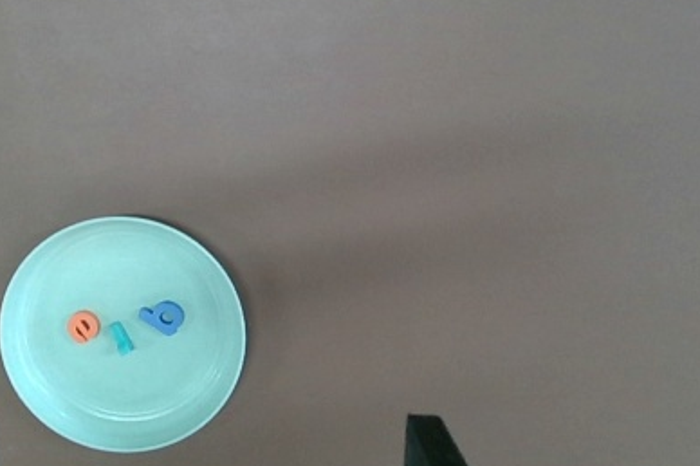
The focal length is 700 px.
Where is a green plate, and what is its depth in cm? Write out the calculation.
Pixel: (125, 409)
Edges: (122, 217), (122, 452)
Span in pixels = 452 − 217 = 235 px
Actual span ≈ 19.8 cm
Depth = focal length × actual span / span in pixels = 700 × 19.8 / 235 = 59.0 cm
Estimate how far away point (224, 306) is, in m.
0.56
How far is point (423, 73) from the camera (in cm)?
55.0
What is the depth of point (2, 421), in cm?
59.8
